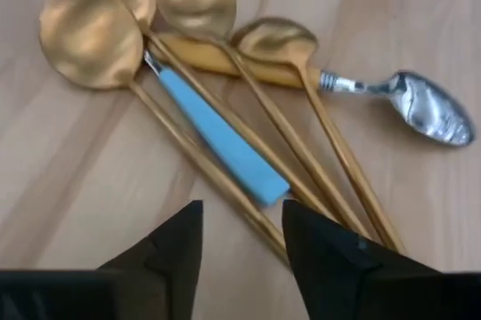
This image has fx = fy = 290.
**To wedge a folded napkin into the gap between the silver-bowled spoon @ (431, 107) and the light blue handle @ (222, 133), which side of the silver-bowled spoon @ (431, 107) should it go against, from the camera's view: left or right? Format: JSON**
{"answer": "left"}

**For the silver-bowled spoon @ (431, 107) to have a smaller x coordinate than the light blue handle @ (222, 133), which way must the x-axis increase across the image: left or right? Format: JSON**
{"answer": "left"}

